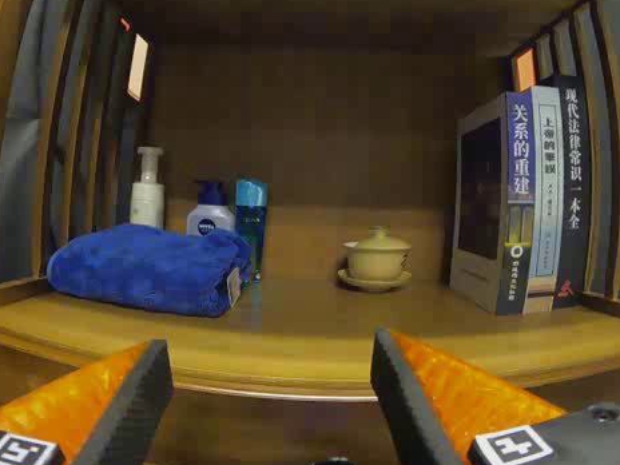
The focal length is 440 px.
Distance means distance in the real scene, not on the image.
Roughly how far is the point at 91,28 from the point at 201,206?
0.32 meters

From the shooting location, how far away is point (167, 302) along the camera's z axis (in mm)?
380

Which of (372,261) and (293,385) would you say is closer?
(293,385)

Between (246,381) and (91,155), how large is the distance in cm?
38.8

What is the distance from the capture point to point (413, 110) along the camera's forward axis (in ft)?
2.21

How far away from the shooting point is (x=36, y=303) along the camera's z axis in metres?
0.35

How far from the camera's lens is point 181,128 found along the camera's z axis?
26.76 inches

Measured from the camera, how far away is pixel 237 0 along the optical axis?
0.46m

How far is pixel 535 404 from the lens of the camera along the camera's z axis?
0.315ft

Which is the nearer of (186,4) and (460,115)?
(186,4)

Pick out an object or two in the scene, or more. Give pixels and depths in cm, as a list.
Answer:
- saucer [373,283]: 56.3 cm
- closed drawer [262,458]: 27.0 cm
- folded blue towel [146,269]: 38.3 cm

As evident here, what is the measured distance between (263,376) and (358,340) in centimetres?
11.9

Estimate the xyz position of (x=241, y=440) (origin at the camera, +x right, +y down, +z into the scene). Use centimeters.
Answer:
(-4.3, 16.6, 26.7)

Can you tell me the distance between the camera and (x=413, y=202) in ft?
2.24

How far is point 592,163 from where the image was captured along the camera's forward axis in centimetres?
41.1

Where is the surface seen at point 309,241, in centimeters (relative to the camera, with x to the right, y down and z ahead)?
(-0.1, 1.6, 68.9)

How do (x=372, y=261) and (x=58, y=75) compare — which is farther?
(x=372, y=261)

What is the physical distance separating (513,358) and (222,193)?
0.46 metres
